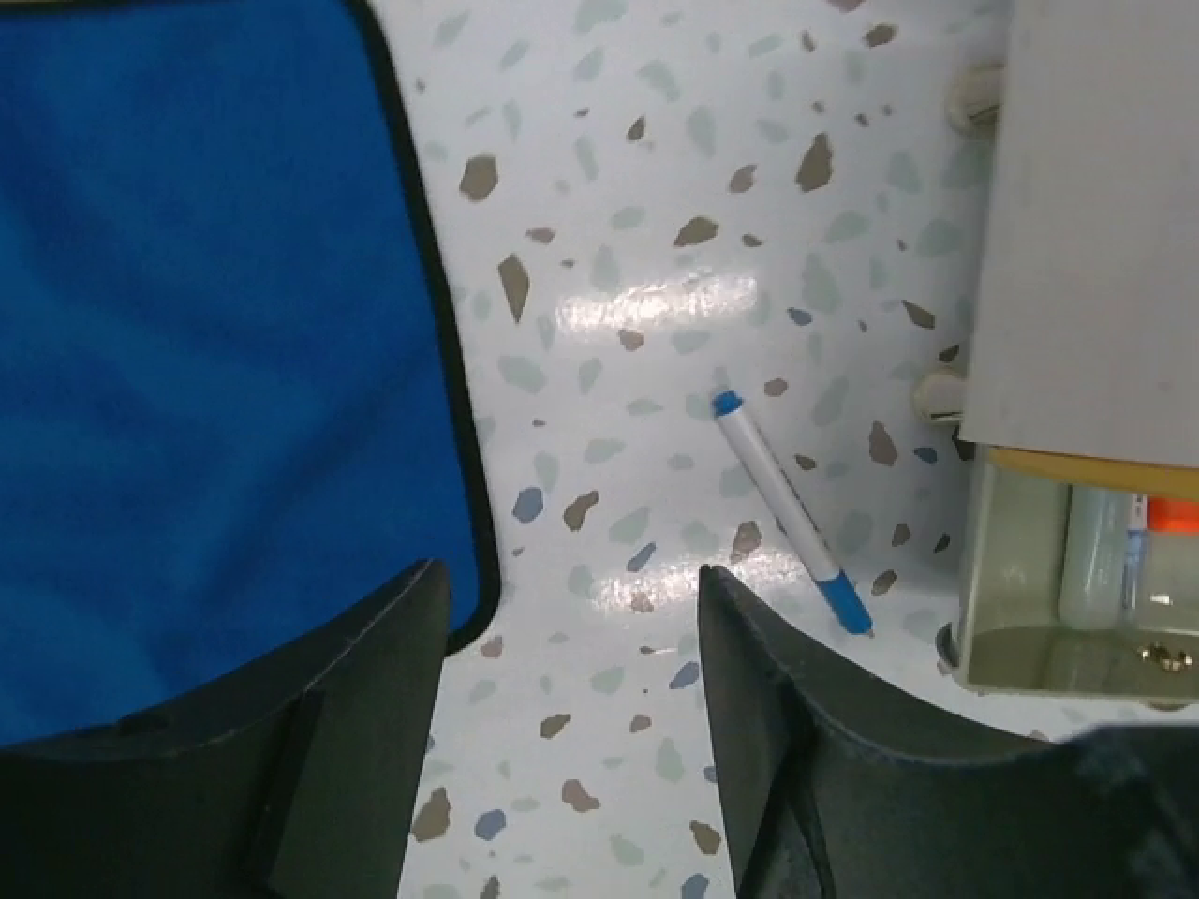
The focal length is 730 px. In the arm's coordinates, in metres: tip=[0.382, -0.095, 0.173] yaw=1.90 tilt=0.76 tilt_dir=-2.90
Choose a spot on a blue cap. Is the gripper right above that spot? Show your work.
Blue cap: at (838, 590)
Where the gripper would land: (555, 479)
Offset right in the image ≈ 0.125 m
Offset up in the image ≈ -0.051 m
Image right, in the arm's axes = (cos(yaw), sin(yaw)) = (cos(1.90), sin(1.90)) = (-0.323, 0.946)
Image up, in the arm's axes = (-sin(yaw), cos(yaw)) = (-0.946, -0.323)
Move = offset right * image right + offset up * image up = 0.125 * (-0.323, 0.946) + (-0.051) * (-0.946, -0.323) = (0.008, 0.135) m
Target = tip + move = (0.382, -0.095) + (0.008, 0.135) = (0.390, 0.040) m
Distance to move = sqrt(0.008^2 + 0.135^2) = 0.135 m
Lined up (within 0.02 m)? 0.135 >= 0.02, so no
